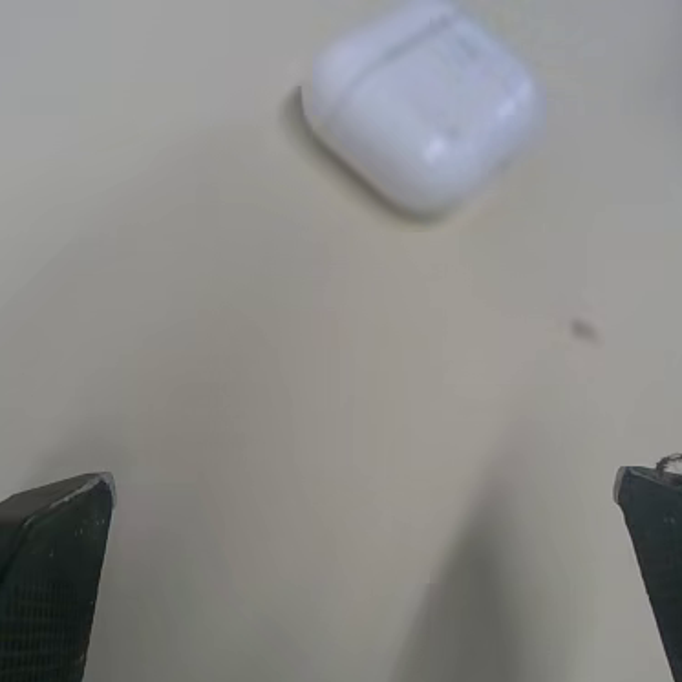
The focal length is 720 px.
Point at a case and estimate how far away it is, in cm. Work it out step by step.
Pixel: (421, 101)
Edges: (349, 33), (495, 172)
Apparent span = √((495 − 349)² + (172 − 33)²) = 202 px
Real span ≈ 4.5 cm
Depth = focal length × real span / apparent span = 720 × 4.5 / 202 = 16.0 cm
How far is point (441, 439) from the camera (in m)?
0.136
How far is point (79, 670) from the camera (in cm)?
8.5
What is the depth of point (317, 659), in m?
0.114
